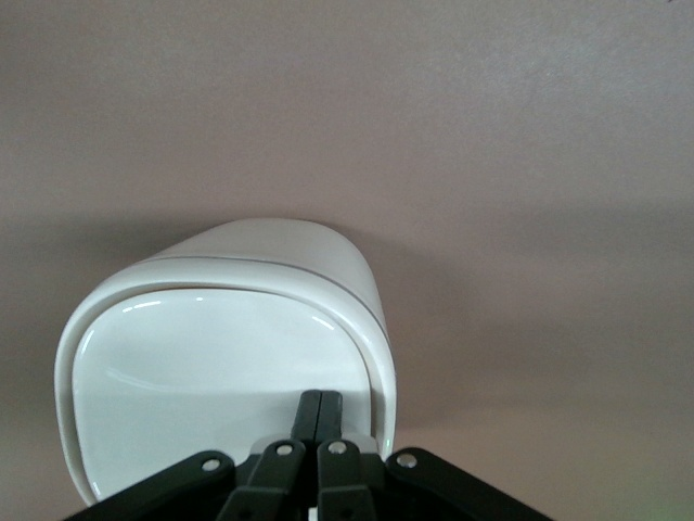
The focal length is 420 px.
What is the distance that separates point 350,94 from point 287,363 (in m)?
0.163

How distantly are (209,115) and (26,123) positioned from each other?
0.362 feet

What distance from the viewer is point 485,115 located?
0.797 ft

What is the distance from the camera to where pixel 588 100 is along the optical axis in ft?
0.788

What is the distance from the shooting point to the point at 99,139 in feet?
0.815

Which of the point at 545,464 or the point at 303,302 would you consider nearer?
the point at 303,302

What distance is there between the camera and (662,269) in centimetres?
26.7

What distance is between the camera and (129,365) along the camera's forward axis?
5.75 inches

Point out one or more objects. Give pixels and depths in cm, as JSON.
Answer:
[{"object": "can", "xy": [316, 266], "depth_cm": 16.2}]

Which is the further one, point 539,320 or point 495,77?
point 539,320

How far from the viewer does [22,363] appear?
11.36 inches

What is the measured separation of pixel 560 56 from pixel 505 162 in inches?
2.51

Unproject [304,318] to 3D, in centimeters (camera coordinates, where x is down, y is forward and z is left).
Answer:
(1.9, 14.1, 1.6)

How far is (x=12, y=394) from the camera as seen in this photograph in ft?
0.969

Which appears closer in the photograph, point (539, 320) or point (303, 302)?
point (303, 302)

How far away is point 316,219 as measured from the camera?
0.260 m

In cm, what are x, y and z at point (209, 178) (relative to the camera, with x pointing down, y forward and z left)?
(-5.0, 25.4, 8.7)

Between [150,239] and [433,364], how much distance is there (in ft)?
0.668
